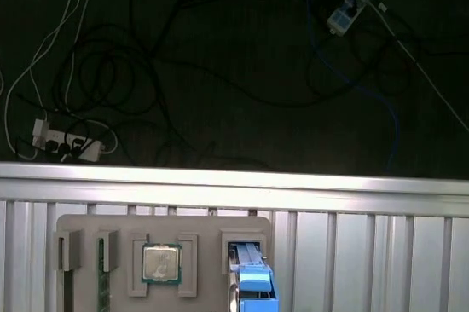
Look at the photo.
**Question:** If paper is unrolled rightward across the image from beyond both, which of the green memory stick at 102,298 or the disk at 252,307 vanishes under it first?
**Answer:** the green memory stick

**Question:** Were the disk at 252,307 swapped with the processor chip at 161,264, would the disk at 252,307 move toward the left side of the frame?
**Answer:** yes

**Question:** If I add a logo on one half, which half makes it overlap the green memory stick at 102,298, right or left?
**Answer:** left

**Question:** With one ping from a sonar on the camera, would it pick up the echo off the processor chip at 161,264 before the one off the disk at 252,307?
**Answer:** no

